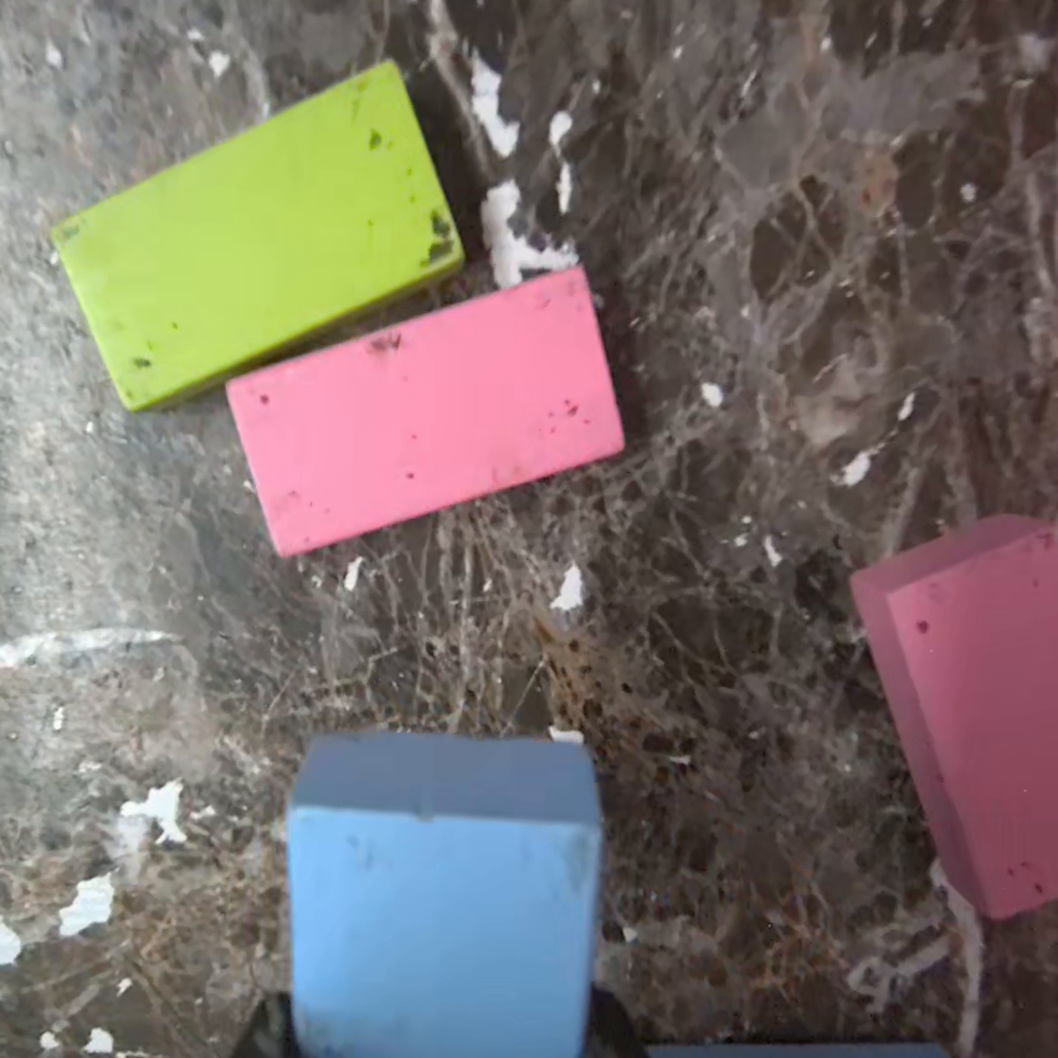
<question>Relative to the blue block @ (438, 831), is the lime green block @ (298, 226) closer to or farther from the camera?</question>
<answer>farther</answer>
<question>hey, quick one: if someone slid the blue block @ (438, 831) over to the pink block @ (463, 401), would it be getting closer to the camera or farther from it?</question>
<answer>farther</answer>
<question>Looking at this image, is the lime green block @ (298, 226) placed to the right or the left of the pink block @ (463, 401)?</question>
<answer>left</answer>
<question>Which way in the image, up or down, should the robot move the lime green block @ (298, 226) to put it at the pink block @ (463, 401)?</question>
<answer>down</answer>
<question>Does the blue block @ (438, 831) need to move down or up in the image so that it reaches the lime green block @ (298, 226)?</question>
<answer>up</answer>
